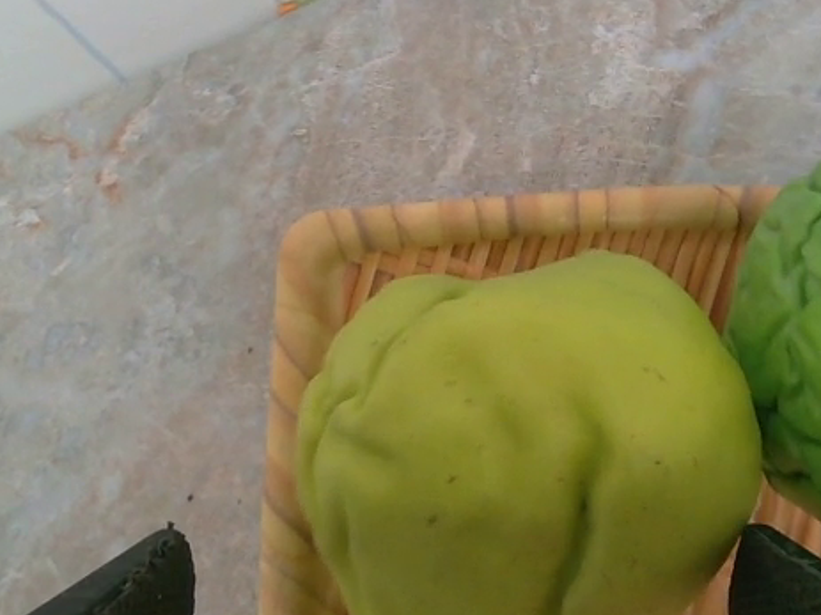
how far do I still have to push forward to be even with the tan woven plate @ [288, 562]
(in cm) Digits only.
2.1
With depth held fixed, what translation aligns the gripper with the yellow-green pear @ [525, 465]? (in cm)
right 0.7, up 2.5
For alignment with the tan woven plate @ [288, 562], would you move the gripper left or right?
left
